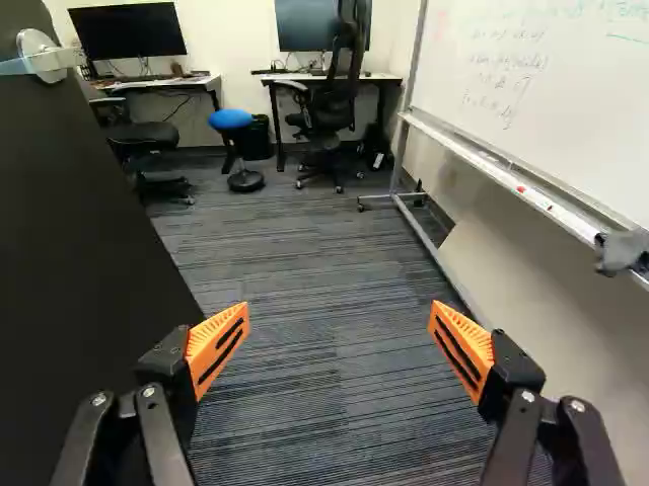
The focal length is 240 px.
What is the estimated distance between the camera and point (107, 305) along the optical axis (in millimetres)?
492

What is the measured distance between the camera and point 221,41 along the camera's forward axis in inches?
85.65

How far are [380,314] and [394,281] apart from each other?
0.804 ft

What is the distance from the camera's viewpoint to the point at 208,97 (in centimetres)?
250.6

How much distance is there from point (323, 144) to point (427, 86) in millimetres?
1040

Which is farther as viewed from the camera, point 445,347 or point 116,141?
point 116,141

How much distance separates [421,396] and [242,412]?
0.674 meters

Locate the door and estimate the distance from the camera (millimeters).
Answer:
(71, 263), 413 millimeters

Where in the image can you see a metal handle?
(46, 56)

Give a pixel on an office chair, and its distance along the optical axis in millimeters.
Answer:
(330, 101), 1792 millimeters

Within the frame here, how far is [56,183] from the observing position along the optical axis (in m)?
0.388

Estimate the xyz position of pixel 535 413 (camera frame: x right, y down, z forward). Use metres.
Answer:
(0.083, 0.066, 0.096)

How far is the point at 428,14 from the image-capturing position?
1175 millimetres

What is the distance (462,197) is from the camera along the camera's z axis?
58.70 inches

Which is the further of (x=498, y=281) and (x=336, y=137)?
(x=336, y=137)

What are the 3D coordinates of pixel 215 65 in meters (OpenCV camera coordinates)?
(-1.123, -1.810, 2.290)

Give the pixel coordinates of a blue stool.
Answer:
(231,118)

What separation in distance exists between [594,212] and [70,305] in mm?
1119

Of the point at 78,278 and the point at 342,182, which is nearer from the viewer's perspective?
the point at 78,278

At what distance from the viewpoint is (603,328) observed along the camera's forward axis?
2.240ft

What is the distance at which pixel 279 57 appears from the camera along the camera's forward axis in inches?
91.16

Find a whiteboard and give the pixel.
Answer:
[548, 91]
